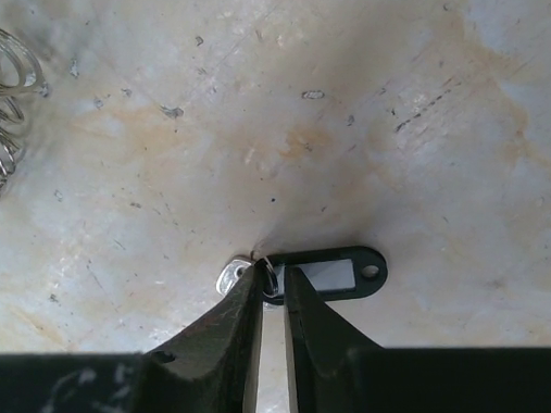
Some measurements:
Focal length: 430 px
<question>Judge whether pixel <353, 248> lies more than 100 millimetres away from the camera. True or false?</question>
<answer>True</answer>
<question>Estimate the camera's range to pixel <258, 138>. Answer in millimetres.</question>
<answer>130 millimetres</answer>
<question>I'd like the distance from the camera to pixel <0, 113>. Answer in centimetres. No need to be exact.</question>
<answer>14 centimetres</answer>
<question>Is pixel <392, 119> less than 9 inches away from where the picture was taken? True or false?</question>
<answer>True</answer>
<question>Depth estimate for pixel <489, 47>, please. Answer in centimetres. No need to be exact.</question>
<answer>11 centimetres</answer>
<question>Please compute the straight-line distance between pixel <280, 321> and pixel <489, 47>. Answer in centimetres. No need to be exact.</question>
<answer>12 centimetres</answer>
